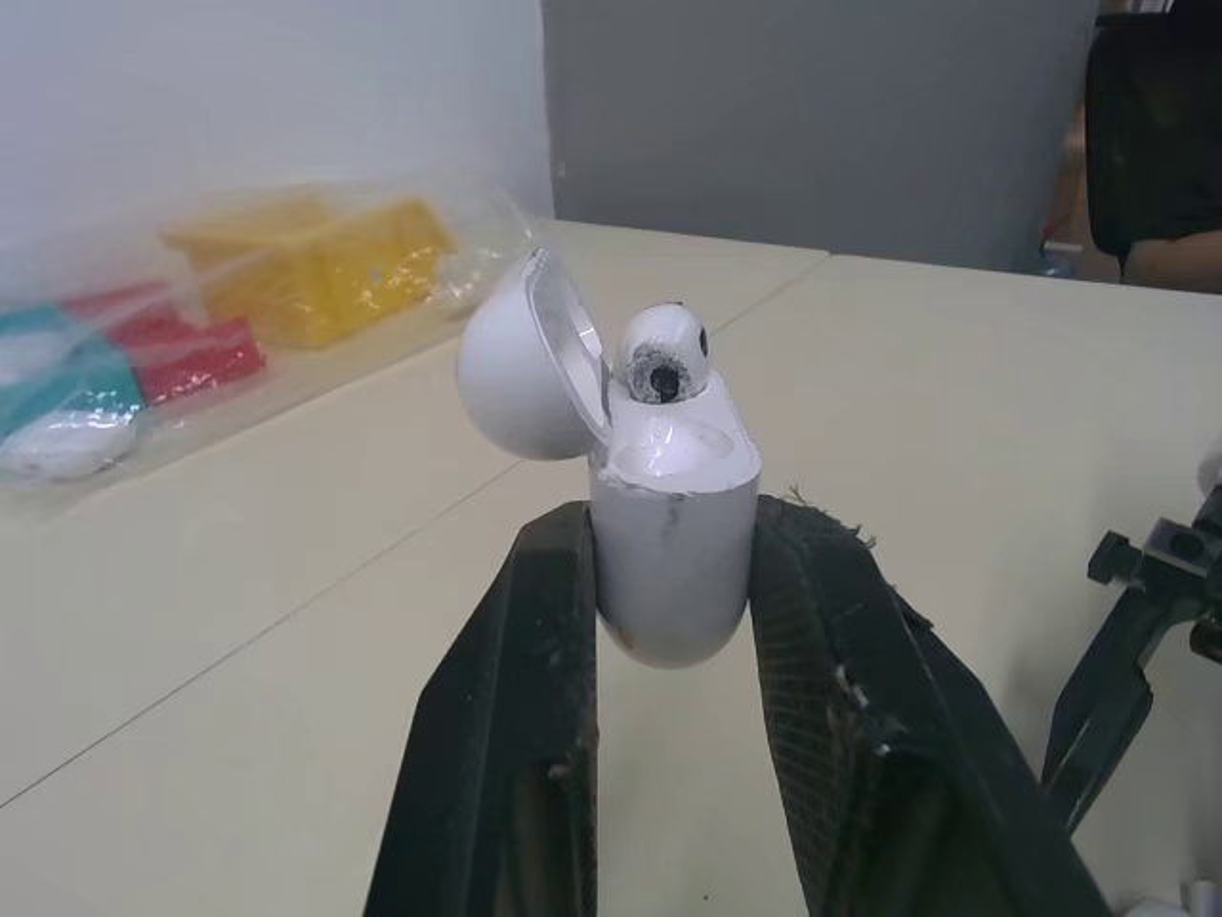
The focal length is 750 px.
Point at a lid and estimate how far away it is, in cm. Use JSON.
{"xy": [531, 371], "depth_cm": 7.9}
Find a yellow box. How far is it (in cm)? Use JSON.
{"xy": [312, 272], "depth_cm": 46.8}
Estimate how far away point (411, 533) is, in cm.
31.1
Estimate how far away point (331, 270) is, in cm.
47.7
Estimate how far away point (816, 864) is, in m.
0.069
